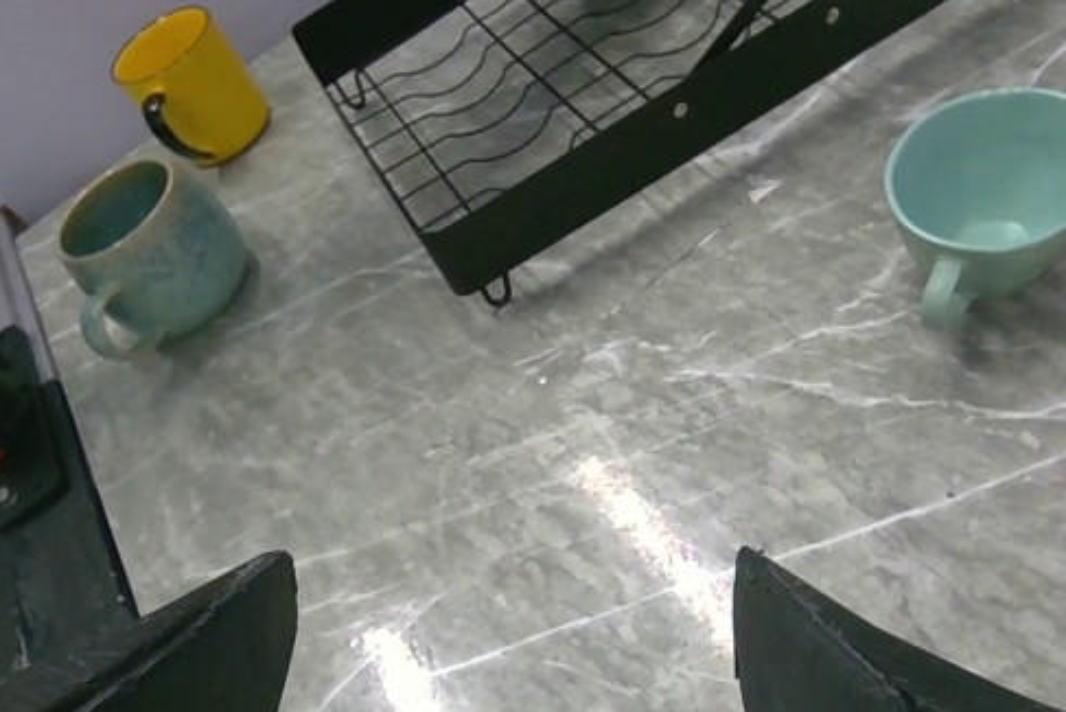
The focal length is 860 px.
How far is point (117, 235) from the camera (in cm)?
57.9
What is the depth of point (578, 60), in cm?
58.9
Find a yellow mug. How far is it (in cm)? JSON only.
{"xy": [193, 82], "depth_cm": 63.8}
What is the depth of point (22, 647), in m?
0.49
